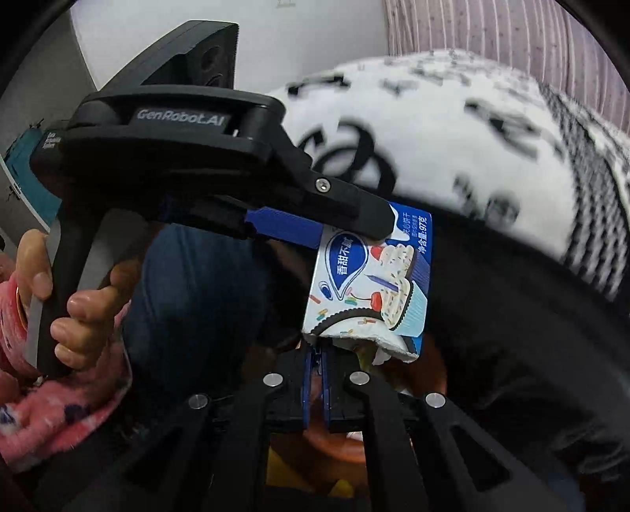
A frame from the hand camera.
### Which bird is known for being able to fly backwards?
The hummingbird

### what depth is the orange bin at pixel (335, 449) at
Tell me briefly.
Approximately 273 mm.

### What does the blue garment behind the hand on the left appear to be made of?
It appears to be made of denim.

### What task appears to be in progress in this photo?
Handling a packet with grippers

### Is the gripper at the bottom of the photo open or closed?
Closed on an item

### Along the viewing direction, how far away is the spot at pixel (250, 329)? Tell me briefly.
340 mm from the camera.

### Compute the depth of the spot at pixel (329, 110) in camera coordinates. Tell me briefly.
234 mm or so.

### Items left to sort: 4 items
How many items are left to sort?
There are 4 items left to sort.

